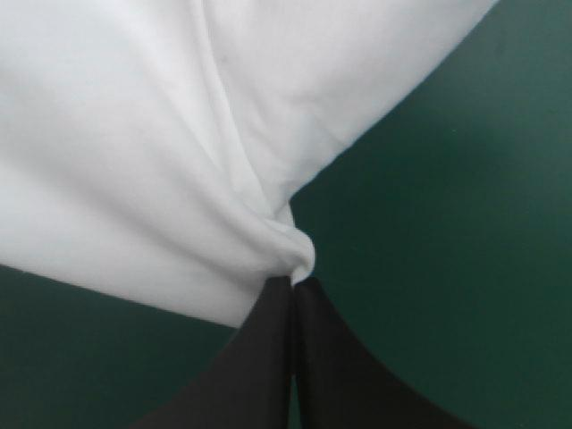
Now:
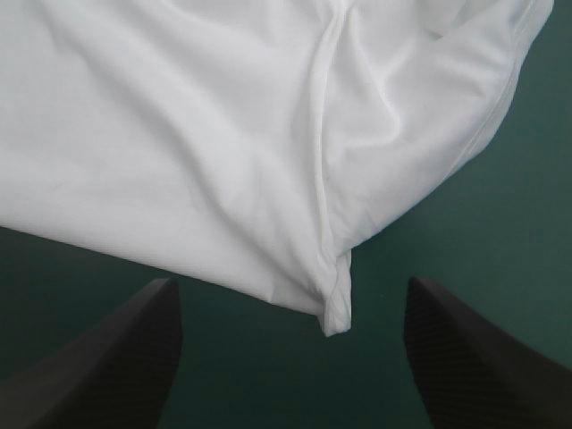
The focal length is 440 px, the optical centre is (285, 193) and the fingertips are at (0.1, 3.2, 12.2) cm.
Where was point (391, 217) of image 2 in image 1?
[372, 118]
